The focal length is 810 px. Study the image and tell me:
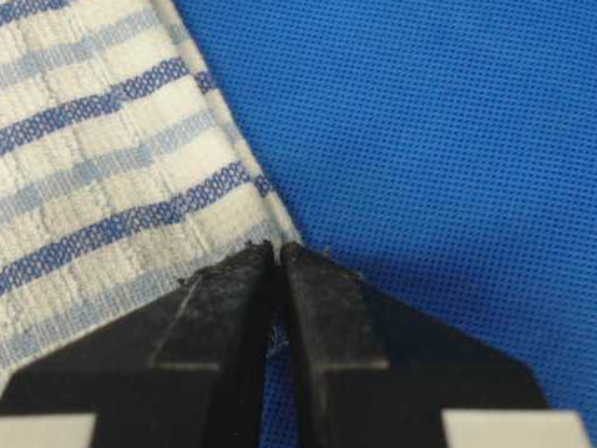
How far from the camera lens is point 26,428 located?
76 mm

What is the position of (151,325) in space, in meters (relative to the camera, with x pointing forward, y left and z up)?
(0.104, 0.019, -0.013)

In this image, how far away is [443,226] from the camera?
17.7cm

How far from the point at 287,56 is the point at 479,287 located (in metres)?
0.07

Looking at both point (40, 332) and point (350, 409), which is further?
point (40, 332)

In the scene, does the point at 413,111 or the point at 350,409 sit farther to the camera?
the point at 413,111

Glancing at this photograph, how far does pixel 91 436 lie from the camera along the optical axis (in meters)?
0.08

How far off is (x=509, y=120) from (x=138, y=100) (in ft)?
0.27

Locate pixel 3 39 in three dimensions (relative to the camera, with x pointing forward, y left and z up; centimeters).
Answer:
(17.3, 6.3, 4.0)

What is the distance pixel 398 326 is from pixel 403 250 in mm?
77

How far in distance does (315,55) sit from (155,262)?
61 mm

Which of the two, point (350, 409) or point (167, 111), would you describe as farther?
point (167, 111)

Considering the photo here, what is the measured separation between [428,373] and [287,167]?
9.9 cm

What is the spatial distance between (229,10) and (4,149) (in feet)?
0.20

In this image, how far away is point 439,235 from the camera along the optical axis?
0.18 meters

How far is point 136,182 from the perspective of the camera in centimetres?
16.8

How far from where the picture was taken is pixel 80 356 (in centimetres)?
9.0

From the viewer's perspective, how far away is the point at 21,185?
16.5 centimetres

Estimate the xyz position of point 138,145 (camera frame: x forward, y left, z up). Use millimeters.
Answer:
(171, 34, 17)

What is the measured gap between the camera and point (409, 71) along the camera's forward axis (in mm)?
185

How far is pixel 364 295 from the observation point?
11.7cm
